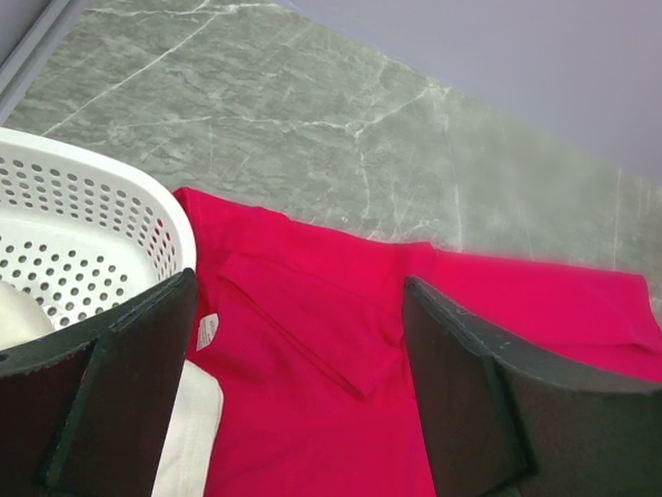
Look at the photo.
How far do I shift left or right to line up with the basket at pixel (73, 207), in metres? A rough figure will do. 0.18 metres left
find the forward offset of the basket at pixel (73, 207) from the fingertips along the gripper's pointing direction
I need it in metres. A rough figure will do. 0.15 metres
